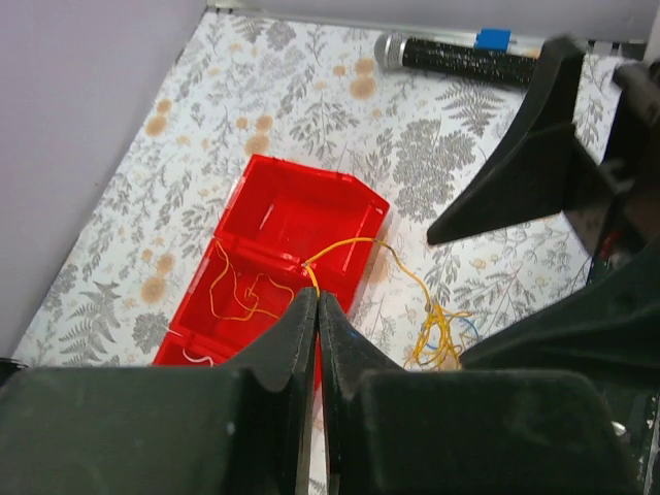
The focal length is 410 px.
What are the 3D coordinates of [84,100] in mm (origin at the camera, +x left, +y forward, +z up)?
(357, 600, 226)

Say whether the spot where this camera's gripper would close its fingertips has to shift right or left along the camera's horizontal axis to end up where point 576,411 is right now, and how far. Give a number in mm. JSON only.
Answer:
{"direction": "right", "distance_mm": 22}

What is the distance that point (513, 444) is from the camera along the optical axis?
0.030 metres

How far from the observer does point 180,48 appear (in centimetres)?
74.0

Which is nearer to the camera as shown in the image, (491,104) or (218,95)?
(491,104)

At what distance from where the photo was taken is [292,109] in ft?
2.049

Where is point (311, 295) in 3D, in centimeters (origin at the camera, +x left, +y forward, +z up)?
(0.3, 13.3, -1.4)

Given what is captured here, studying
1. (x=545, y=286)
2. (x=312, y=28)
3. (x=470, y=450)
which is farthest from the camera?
(x=312, y=28)

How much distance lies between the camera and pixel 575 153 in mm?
204

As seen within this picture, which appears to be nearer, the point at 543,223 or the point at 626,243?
the point at 626,243

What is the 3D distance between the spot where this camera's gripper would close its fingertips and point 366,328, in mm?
351

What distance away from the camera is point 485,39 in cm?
54.4

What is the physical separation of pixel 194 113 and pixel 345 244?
36.2 centimetres

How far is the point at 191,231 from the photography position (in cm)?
59.7

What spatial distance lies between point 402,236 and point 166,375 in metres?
0.495

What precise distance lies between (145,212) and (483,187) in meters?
0.548

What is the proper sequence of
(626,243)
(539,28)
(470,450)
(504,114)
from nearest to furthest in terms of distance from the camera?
(470,450), (626,243), (504,114), (539,28)

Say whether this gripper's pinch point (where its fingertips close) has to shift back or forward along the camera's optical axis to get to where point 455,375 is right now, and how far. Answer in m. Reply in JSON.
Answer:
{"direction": "back", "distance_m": 0.116}

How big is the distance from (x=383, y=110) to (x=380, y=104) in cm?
1.2

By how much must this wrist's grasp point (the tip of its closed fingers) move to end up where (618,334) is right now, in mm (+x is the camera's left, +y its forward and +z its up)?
(-115, 3, -14)

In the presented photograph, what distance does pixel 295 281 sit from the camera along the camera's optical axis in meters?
0.474

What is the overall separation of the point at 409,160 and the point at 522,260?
0.631ft

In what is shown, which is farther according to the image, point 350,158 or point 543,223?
point 350,158

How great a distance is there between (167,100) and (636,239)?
70.8cm

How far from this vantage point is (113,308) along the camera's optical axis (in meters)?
0.587

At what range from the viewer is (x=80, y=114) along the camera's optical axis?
1.971ft

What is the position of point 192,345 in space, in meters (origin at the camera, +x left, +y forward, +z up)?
(0.145, 0.451, -0.106)
